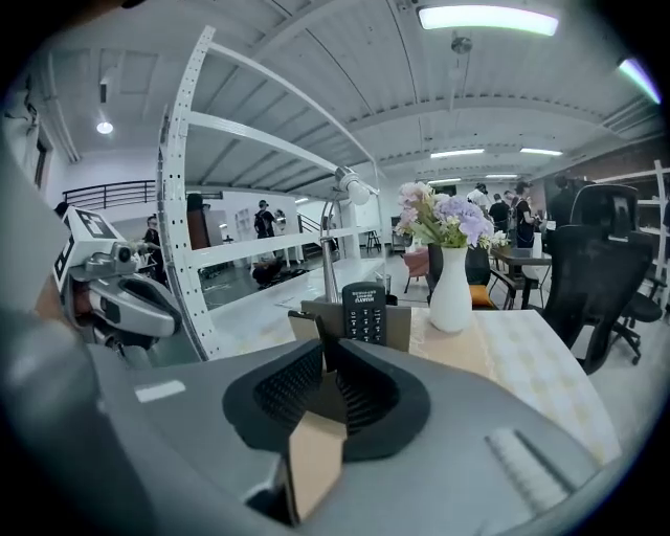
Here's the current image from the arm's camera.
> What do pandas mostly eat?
Mostly bamboo
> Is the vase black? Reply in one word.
White
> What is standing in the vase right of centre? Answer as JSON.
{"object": "flowers"}
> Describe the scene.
A gripper camera looks over a table holding a white vase of flowers and a black remote control in a cardboard-like holder. Behind it is a large, bright indoor space with white metal shelving, black office chairs and several people. Part of another robotic device or gripper is visible on the left.
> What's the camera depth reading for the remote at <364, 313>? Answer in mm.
approximately 173 millimetres
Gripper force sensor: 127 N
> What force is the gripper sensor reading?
The gripper force sensor reads 127 N.
